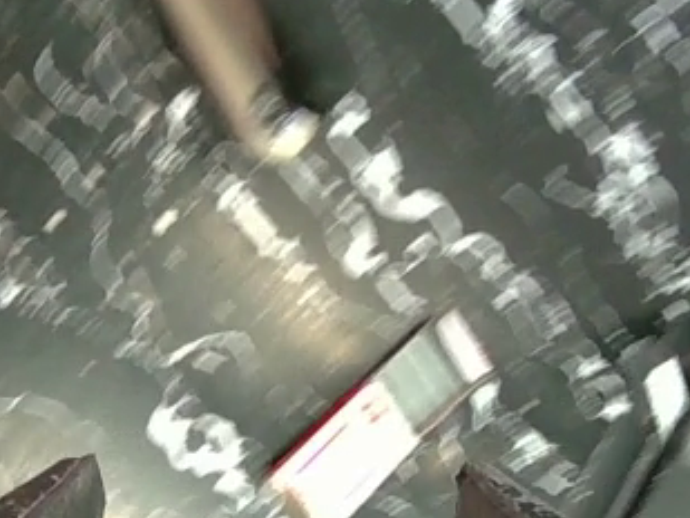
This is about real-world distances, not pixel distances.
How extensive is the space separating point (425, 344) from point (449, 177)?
0.095m

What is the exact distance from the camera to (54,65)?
38.1cm

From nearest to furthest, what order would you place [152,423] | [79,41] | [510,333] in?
1. [152,423]
2. [79,41]
3. [510,333]

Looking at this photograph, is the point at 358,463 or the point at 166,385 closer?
the point at 166,385

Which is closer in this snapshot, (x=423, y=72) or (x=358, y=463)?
(x=358, y=463)

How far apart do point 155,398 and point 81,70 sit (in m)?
0.148

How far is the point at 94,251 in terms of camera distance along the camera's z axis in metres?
0.369

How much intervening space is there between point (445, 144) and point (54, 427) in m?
0.257

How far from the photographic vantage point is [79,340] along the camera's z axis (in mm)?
355

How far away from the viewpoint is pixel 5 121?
36.3cm

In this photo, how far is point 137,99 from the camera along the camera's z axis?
397mm

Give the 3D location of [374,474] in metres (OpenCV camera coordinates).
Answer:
(0.013, 0.100, 0.398)

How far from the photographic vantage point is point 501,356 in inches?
18.46

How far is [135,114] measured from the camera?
0.394 meters

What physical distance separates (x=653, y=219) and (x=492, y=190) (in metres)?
0.126

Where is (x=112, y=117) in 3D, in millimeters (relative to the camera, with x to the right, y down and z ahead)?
(-103, -62, 388)

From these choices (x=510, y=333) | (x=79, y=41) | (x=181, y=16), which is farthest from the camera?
(x=510, y=333)

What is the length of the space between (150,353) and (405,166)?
6.82 inches

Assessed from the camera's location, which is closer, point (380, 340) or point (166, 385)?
point (166, 385)

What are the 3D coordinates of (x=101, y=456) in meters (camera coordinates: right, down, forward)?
(-0.101, 0.082, 0.348)

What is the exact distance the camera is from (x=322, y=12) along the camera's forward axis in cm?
46.2

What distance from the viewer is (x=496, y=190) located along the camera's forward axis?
495 millimetres

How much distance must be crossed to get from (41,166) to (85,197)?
2.2 centimetres
